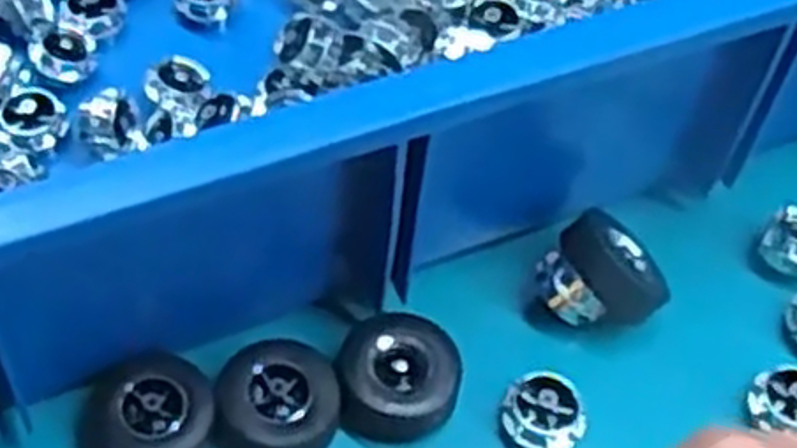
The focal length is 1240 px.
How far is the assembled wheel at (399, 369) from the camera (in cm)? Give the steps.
Endpoints: (398, 311), (398, 444)
True size ≈ 4.1 cm
Size in pixels = 444 - 311 = 133 px
Distance = focal length * true size / size in pixels = 1240 * 4.1 / 133 = 38.2 cm
